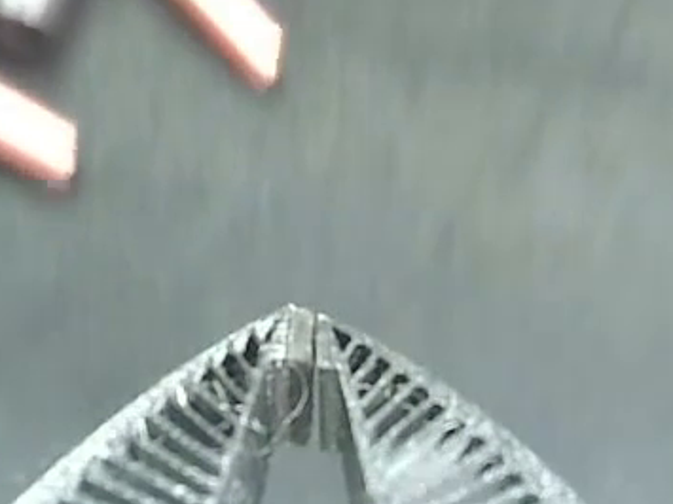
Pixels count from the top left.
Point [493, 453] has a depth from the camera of 10.1 centimetres.
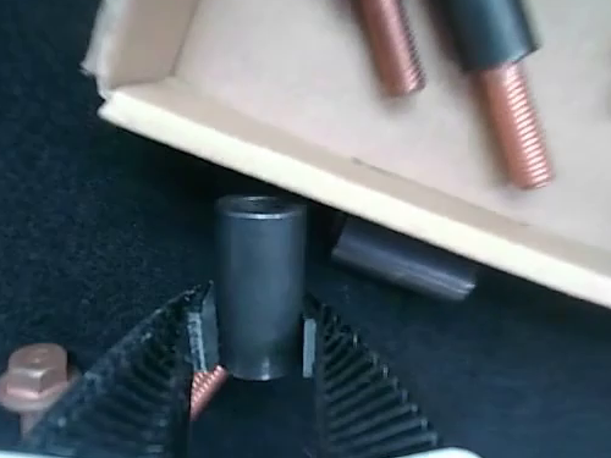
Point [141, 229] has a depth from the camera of 15.8 centimetres.
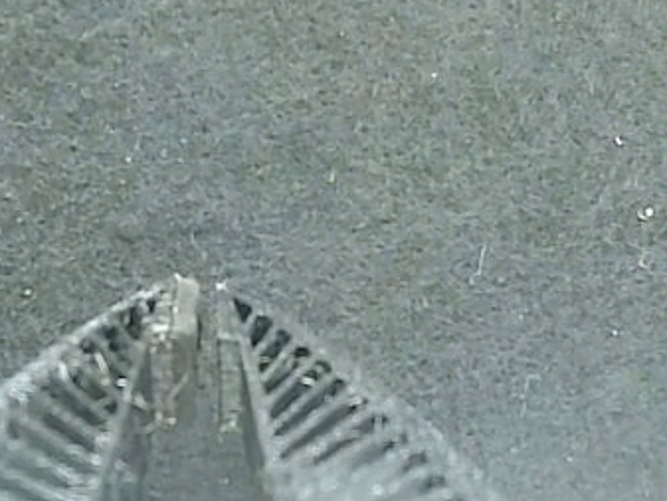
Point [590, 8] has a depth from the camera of 16.0 centimetres.
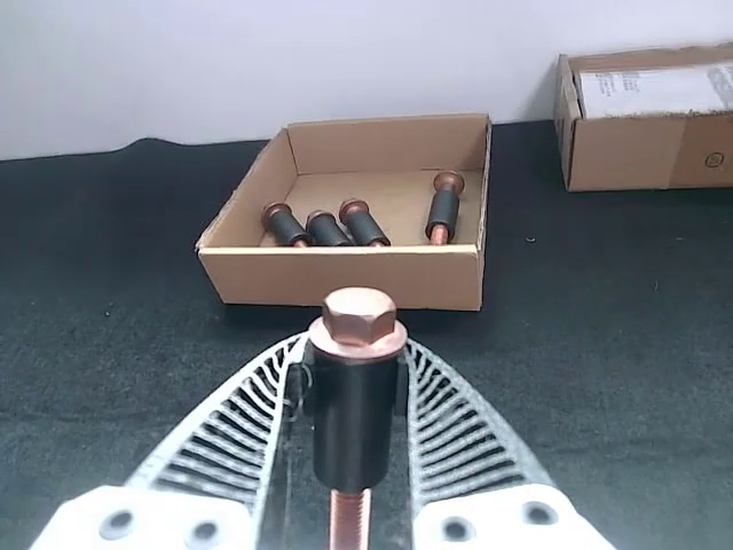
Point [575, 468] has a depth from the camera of 20.9 centimetres.
